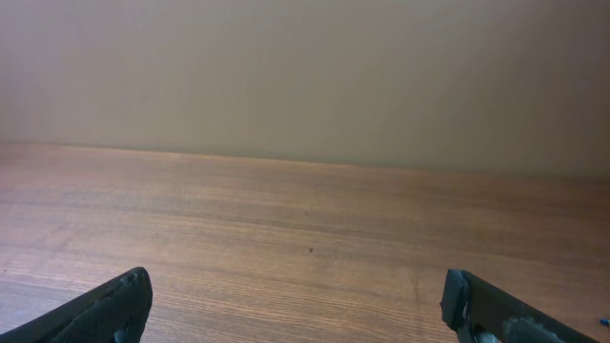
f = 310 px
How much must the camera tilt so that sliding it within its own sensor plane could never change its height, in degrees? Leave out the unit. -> 64
